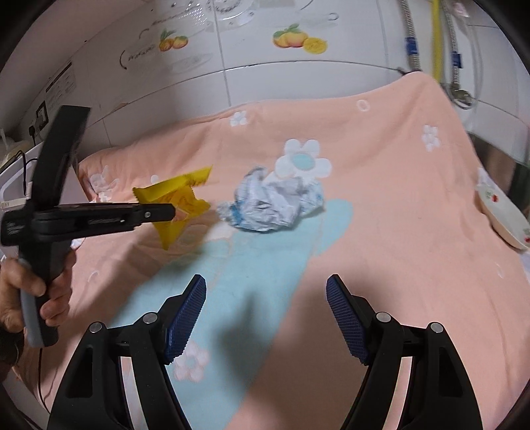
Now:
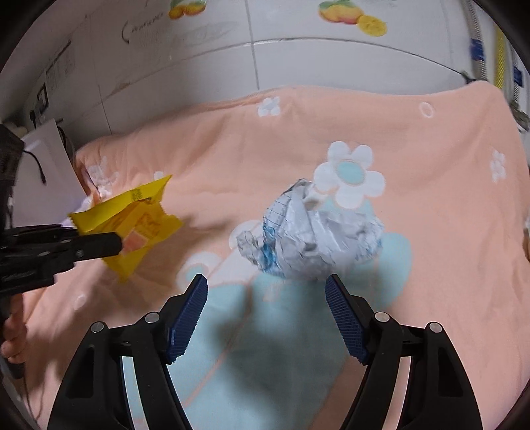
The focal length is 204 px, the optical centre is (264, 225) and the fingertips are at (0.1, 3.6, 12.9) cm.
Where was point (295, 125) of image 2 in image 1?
[258, 130]
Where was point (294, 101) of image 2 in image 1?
[256, 112]
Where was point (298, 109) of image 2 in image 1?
[260, 118]
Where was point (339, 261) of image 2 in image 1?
[290, 213]
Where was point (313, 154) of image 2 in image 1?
[273, 150]
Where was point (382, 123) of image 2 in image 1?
[325, 121]
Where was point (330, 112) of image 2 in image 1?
[283, 118]
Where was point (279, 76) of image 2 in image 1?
[245, 94]
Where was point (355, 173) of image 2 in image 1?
[306, 161]
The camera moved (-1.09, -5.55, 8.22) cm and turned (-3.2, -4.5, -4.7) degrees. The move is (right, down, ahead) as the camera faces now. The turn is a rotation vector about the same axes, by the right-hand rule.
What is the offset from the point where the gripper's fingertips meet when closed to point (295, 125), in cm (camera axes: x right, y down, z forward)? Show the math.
Match in image 1: (258, 130)
Lens distortion: too large to triangulate
Depth: about 24.2 cm
Right of the camera: about 4.1 cm
Down from the camera: about -13.1 cm
From the fingertips = (right, down, depth) - fingertips = (4.1, -13.1, 24.2) - (0.1, 3.6, 12.9) = (4.0, -16.7, 11.3) cm
Would closing now pinch that exact spot? no
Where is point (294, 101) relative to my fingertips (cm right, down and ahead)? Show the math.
Match in image 1: (256, 112)
Lens distortion: too large to triangulate
Depth: about 23.2 cm
Right of the camera: about 4.0 cm
Down from the camera: about -16.5 cm
From the fingertips = (right, down, depth) - fingertips = (4.0, -16.5, 23.2) - (0.1, 3.6, 12.9) = (3.9, -20.1, 10.3) cm
Would closing now pinch that exact spot? no
